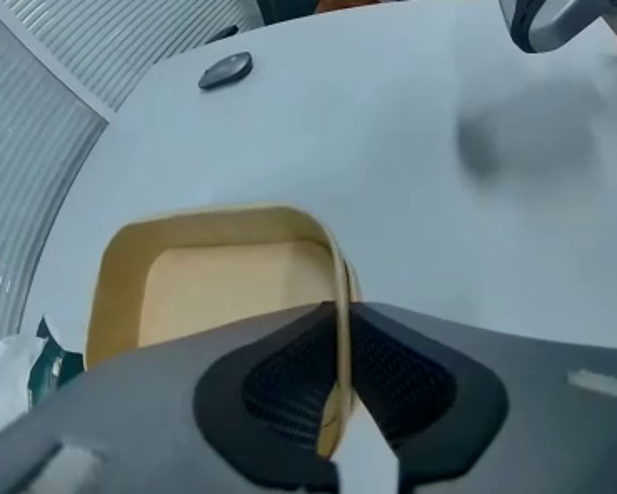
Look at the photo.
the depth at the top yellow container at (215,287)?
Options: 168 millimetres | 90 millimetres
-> 168 millimetres
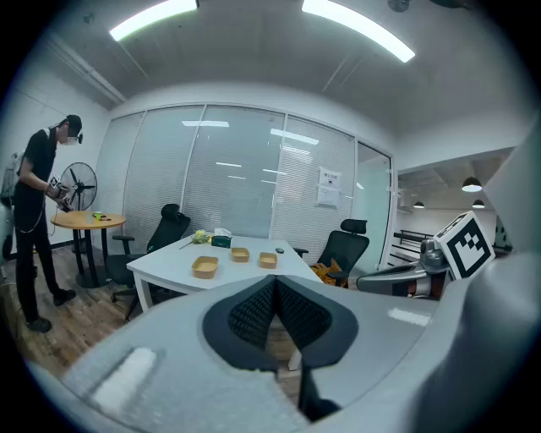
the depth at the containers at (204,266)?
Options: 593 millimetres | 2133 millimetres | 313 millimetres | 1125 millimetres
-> 593 millimetres
